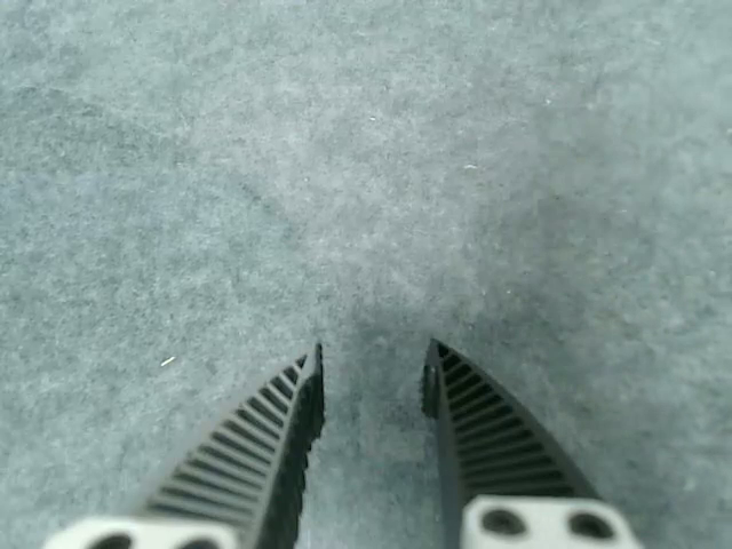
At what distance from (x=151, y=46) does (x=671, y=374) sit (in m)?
0.198

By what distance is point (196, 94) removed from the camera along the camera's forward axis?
0.178 meters

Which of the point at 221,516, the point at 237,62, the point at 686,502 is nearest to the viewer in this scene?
the point at 221,516

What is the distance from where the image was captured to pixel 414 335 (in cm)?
15.0

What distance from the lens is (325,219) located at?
162 mm

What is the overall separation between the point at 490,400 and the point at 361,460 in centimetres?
5.9

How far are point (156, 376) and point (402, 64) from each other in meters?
0.127

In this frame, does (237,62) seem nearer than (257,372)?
No

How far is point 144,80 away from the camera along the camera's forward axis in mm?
181

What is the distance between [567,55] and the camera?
16.9 centimetres

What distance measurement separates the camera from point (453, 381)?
0.105m

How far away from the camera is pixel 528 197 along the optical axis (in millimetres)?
158

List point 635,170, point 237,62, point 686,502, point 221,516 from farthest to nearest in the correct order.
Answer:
point 237,62 > point 635,170 > point 686,502 > point 221,516

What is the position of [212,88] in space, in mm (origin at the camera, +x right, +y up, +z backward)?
(-52, 65, -178)

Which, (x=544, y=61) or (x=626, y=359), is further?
(x=544, y=61)

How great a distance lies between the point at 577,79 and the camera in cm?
16.7

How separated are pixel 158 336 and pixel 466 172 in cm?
10.7

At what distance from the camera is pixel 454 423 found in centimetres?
9.0

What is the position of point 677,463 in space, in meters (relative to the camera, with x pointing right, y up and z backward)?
(0.082, -0.049, -0.135)

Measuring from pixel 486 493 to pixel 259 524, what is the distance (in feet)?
0.111

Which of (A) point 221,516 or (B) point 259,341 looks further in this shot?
(B) point 259,341

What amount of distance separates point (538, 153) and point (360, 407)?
0.095 meters

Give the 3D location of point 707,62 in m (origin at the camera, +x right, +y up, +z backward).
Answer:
(0.109, 0.068, -0.164)
